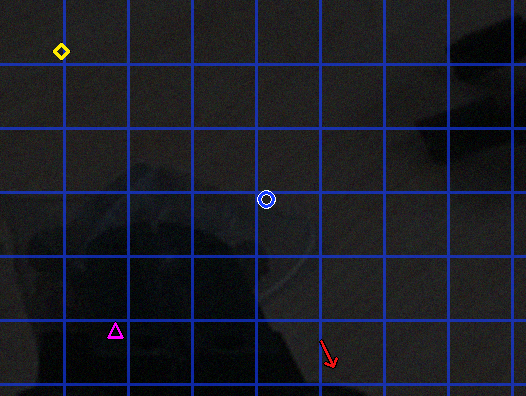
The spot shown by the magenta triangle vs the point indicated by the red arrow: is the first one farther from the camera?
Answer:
No.
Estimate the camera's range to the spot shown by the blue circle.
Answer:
Approx. 382 millimeters.
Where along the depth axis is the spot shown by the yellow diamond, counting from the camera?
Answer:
Approx. 448 millimeters.
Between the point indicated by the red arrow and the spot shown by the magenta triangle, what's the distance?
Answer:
Approx. 242 millimeters.
